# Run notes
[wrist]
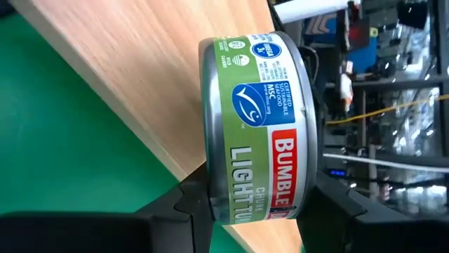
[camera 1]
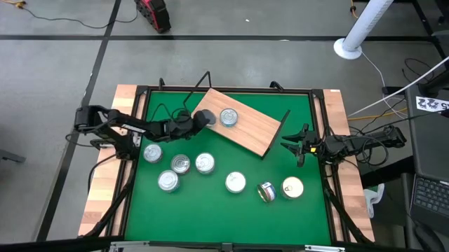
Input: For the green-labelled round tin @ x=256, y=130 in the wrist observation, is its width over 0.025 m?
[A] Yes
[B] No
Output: A
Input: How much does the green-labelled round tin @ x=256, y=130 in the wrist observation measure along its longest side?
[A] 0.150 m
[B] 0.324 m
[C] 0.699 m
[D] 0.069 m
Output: D
